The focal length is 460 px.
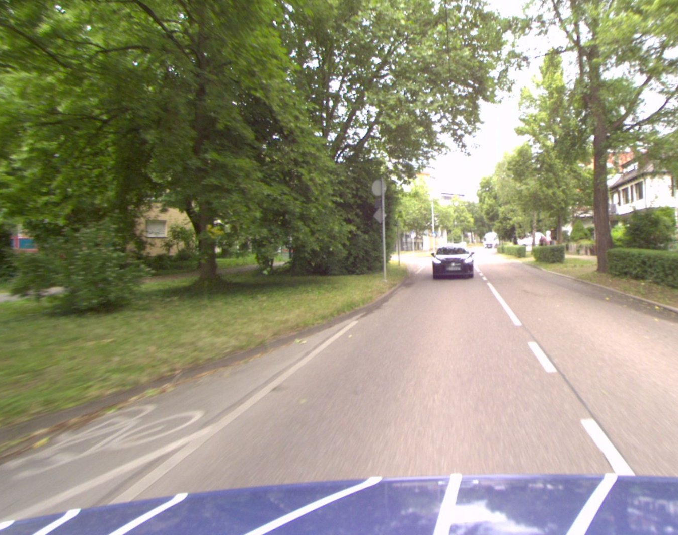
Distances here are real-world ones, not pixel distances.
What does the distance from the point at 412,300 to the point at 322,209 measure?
4113 mm

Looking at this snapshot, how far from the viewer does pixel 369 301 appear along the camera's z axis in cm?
1201

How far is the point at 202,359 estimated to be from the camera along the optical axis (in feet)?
23.3

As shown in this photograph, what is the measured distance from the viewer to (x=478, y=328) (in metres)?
8.39

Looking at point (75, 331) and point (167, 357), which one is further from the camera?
point (75, 331)

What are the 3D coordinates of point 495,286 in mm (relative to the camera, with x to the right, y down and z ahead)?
(5573, 706, 15455)

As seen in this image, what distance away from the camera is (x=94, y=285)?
10710mm

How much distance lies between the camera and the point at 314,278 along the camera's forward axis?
19.7m

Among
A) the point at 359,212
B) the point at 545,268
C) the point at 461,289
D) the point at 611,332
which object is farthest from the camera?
the point at 545,268

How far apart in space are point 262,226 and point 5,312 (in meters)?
6.05

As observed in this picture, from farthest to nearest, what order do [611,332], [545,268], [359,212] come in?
[545,268] → [359,212] → [611,332]

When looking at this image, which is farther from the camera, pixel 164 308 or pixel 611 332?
pixel 164 308

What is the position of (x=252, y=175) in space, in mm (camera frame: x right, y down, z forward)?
(-1938, -2300, 12238)

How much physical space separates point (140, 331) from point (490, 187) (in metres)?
48.7

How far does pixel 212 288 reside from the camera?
1444 centimetres

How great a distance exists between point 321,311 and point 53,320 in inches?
199

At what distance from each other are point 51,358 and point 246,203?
5271 mm

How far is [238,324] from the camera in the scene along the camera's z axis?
923cm

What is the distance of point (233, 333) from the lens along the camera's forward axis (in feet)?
27.9

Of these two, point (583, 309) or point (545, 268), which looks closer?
point (583, 309)

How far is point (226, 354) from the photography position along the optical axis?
7281 mm

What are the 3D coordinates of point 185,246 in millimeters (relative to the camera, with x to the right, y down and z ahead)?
(-11452, -1759, 41334)

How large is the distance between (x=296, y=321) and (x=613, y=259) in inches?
407
